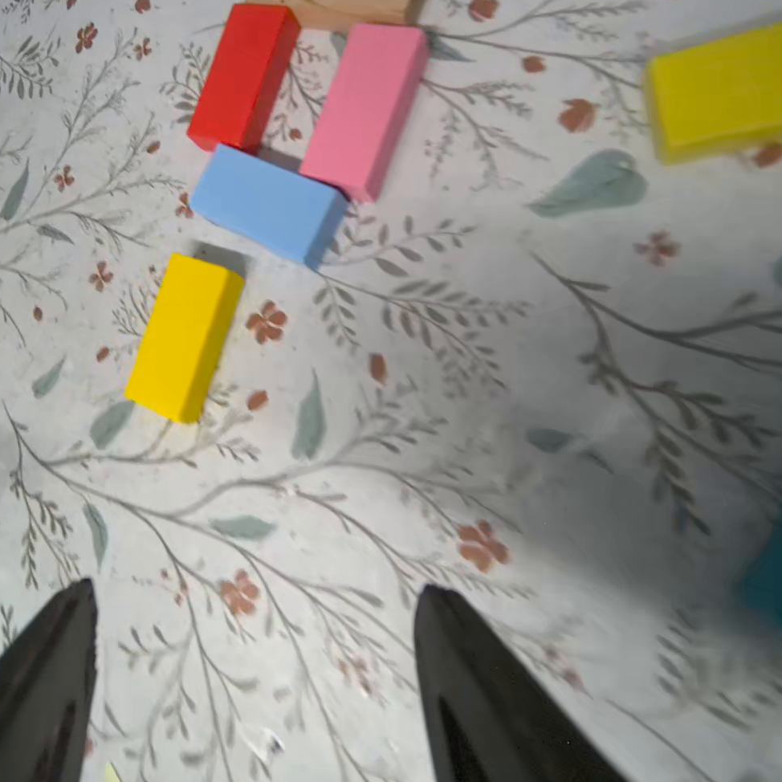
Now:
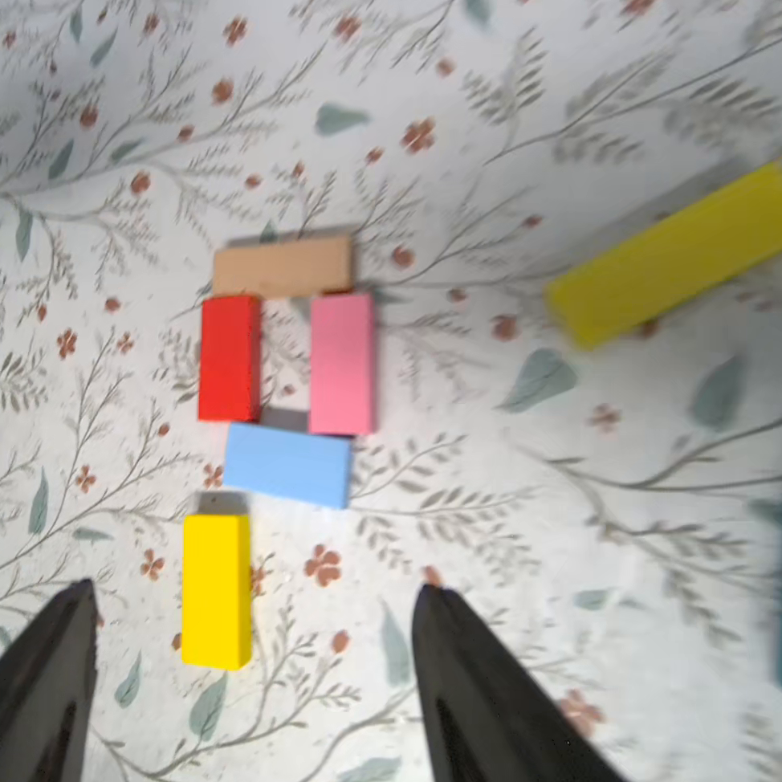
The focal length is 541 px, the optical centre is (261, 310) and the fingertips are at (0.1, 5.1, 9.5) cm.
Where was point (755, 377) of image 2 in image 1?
out of view
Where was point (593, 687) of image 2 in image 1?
[508, 526]
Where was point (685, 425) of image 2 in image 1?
[762, 282]
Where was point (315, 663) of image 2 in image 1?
[225, 413]
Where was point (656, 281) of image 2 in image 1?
out of view
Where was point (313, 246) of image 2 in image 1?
out of view
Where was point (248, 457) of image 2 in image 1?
[221, 181]
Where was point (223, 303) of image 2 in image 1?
[250, 14]
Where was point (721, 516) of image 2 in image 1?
[757, 397]
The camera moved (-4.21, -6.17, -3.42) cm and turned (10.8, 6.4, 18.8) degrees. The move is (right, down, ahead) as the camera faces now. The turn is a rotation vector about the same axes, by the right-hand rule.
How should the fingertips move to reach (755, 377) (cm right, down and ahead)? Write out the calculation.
In image 1: out of view, so can't triangulate
Depth ≈ 20.2 cm
Right of the camera ≈ 18.6 cm
Down from the camera ≈ 2.4 cm
Offset = (right, down, depth) - fingertips = (18.6, 2.4, 20.2) - (0.1, 5.1, 9.5) = (18.5, -2.7, 10.7) cm
Would the fingertips close on that exact spot? no
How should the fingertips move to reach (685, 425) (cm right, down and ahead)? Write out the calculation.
In image 1: (762, 282)
Lens distortion: small
Without the rotation = (762, 282) rotated by (-10.8, -6.4, -18.8) degrees = (638, 246)
Shift in y = 246 - 425 = -179 px
Pixels from centre = 246 - 310 = -64 px
Depth = (focal length × move down - pixels from centre × move ahead) / shift = (541 × (-6.17) - (-64) × (-3.42)) / (-179) = (-3337.97 - 218.88) / (-179) = -3556.85 / (-179) = 19.9 cm
Right of the camera ≈ 15.7 cm
Down from the camera ≈ 3.9 cm
Offset = (right, down, depth) - fingertips = (15.7, 3.9, 19.9) - (0.1, 5.1, 9.5) = (15.6, -1.2, 10.4) cm
Would the fingertips close on that exact spot? no
